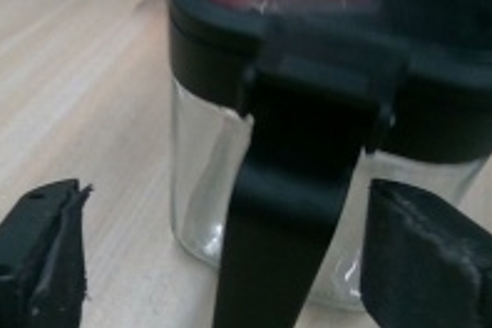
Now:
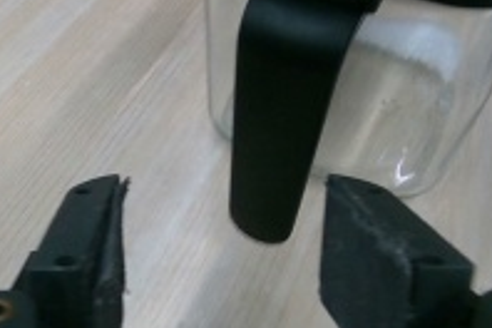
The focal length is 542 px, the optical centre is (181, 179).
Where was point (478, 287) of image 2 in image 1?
out of view
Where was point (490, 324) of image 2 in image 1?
on the gripper
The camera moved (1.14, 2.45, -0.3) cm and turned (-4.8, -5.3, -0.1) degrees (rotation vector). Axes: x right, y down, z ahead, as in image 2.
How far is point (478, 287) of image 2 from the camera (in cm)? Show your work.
Same point in image 1: out of view, so can't triangulate
Depth ≈ 14.0 cm
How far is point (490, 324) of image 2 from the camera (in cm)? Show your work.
Same point in image 1: it moves with the camera, so can't triangulate
Depth ≈ 6.2 cm
